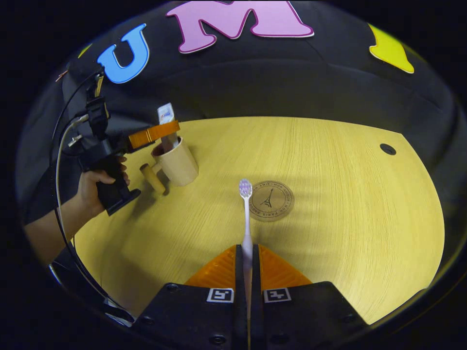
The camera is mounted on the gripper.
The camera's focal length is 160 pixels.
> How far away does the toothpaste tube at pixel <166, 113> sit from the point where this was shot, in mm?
272mm
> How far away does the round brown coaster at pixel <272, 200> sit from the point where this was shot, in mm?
267mm
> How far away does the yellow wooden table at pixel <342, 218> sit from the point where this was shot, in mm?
209mm
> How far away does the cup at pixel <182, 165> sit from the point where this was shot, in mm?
310mm
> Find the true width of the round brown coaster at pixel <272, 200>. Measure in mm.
77mm
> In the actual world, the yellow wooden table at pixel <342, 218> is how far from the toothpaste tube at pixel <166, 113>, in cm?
40.0cm
